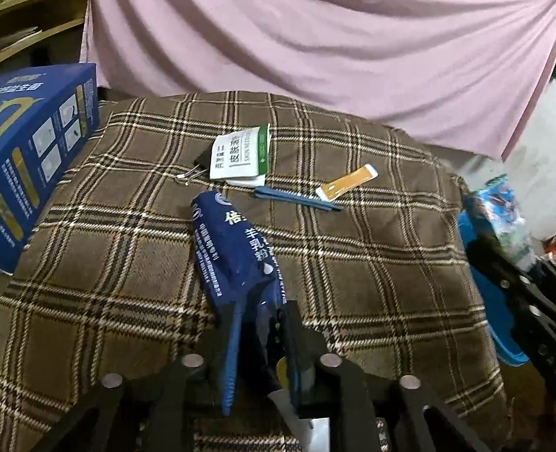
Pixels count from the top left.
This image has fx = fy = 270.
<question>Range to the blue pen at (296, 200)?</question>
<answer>21.3 centimeters</answer>
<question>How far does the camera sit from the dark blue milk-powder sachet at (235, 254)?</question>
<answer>13.5 centimeters</answer>
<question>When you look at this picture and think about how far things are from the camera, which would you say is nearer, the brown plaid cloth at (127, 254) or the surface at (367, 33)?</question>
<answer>the brown plaid cloth at (127, 254)</answer>
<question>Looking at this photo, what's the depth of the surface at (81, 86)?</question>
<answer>15.8 centimeters</answer>
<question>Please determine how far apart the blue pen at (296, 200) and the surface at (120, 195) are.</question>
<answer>13.6 centimeters</answer>
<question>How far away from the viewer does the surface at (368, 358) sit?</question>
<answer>12.9 centimeters</answer>
